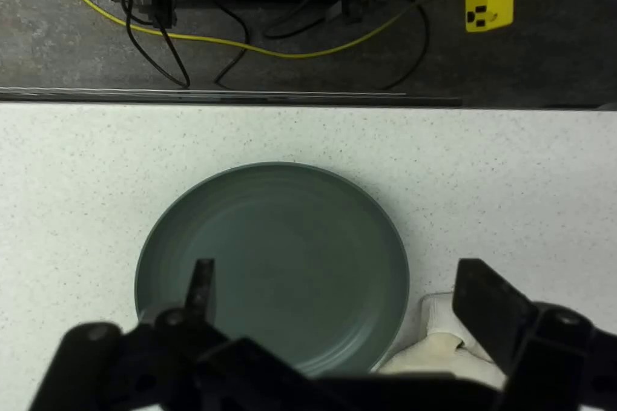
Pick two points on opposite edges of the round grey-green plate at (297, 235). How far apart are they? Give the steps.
Actual size ≈ 24.4 cm
Edges: (162, 216), (405, 305)
Size in the image = √((405 − 162)² + (305 − 216)²) = 259 px
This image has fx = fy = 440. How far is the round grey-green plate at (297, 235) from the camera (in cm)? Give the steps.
Depth = focal length × actual size / size in the image = 440 × 24.4 / 259 = 41.5 cm
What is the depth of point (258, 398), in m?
0.082
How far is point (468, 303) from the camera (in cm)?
14.9
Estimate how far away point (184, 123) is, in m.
0.394
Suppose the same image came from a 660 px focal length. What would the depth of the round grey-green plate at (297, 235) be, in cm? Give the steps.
Depth = focal length × actual size / size in the image = 660 × 24.4 / 259 = 62.2 cm
